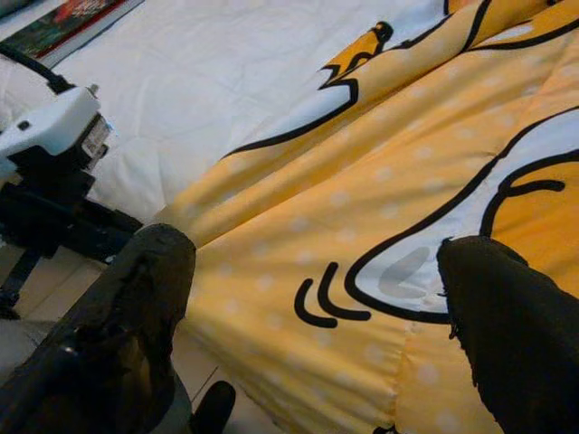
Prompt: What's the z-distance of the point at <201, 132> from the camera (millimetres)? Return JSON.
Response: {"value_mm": 336}

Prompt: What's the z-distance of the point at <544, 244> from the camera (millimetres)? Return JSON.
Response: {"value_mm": 195}

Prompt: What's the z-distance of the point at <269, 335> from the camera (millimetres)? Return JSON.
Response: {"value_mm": 230}

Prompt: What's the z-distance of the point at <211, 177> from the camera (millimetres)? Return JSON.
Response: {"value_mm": 260}

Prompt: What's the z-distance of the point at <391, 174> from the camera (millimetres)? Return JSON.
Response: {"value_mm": 248}

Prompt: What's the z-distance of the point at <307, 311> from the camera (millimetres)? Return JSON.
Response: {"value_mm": 227}

